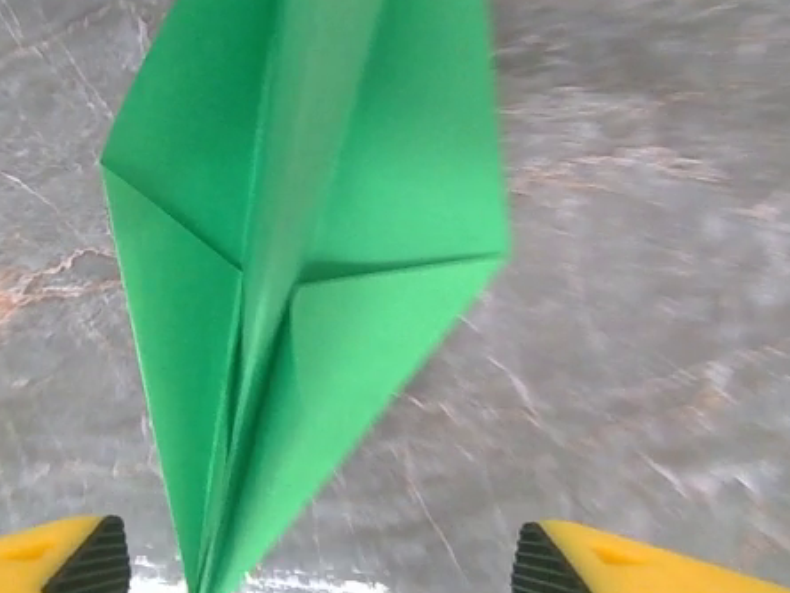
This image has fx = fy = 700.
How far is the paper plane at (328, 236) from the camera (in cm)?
17.8
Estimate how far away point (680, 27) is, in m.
0.18
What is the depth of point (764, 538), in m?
0.20
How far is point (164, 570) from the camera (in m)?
0.19
